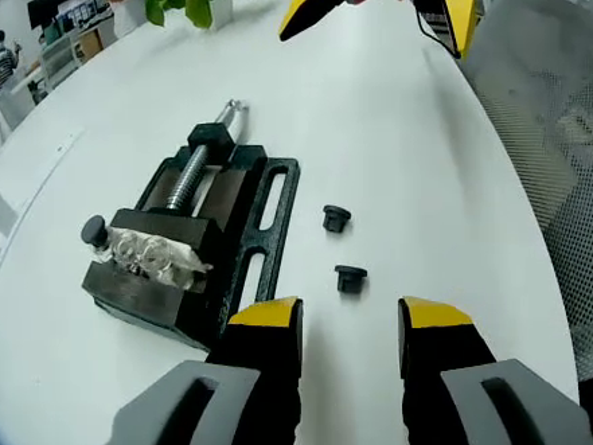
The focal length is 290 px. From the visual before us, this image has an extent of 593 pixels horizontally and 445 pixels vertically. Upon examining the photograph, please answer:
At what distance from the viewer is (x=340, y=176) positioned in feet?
0.704

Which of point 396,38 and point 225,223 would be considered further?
point 396,38

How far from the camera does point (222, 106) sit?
309mm

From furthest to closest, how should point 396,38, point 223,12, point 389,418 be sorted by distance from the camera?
point 223,12 > point 396,38 > point 389,418

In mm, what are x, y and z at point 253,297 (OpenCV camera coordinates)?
(-27, 45, 166)

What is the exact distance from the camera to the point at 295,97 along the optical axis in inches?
11.72

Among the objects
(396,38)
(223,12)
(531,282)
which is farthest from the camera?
(223,12)

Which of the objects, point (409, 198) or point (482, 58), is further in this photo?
point (482, 58)

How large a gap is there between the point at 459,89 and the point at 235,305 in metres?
0.329

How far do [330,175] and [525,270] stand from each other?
160 mm

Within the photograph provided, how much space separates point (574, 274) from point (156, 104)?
50.6cm

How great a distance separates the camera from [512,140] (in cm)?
21.4

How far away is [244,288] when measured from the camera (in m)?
0.171

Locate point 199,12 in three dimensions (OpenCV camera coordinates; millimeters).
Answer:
(-247, -457, 493)

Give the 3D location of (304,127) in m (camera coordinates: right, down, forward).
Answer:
(0.006, -0.091, 0.261)

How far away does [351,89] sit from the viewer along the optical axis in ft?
0.969

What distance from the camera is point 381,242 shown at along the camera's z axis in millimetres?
175

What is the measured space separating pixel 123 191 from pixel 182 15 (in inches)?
41.37

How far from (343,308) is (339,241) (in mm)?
46

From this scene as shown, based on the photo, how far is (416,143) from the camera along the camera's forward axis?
22.5 centimetres

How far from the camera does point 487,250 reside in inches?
6.10

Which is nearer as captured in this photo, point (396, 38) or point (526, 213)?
point (526, 213)

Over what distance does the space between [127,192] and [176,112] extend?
0.447 ft
